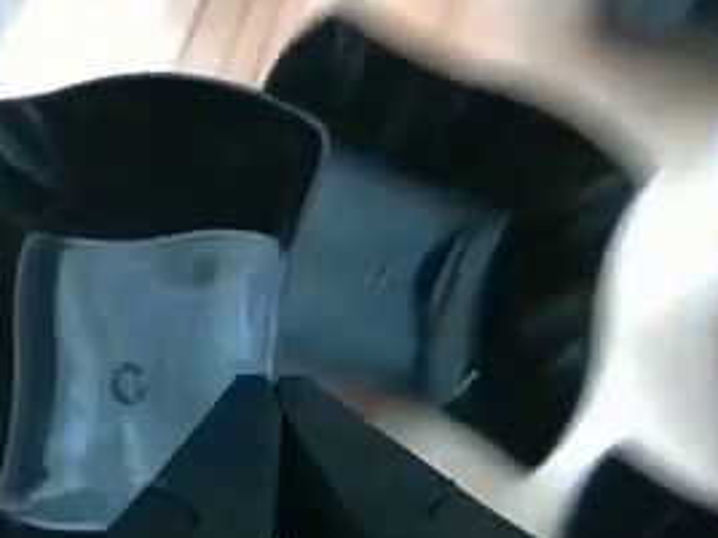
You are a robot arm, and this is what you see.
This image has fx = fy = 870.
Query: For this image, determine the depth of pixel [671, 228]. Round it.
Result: 26 cm or so.
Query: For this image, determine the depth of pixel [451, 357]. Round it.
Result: 22 cm or so.
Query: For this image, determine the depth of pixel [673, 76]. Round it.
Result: 28 cm or so.
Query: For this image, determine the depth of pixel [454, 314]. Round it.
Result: 22 cm or so.
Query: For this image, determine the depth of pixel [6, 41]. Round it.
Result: 22 cm or so.
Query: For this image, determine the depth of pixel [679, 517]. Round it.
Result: 20 cm or so.
